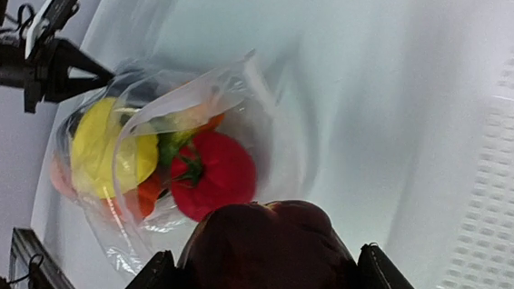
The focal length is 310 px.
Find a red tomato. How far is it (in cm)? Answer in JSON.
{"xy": [213, 173], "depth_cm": 26.3}
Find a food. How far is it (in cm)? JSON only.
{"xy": [270, 265], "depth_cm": 7.6}
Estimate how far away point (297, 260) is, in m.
0.08
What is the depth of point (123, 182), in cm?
24.5
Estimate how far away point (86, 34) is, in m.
0.55
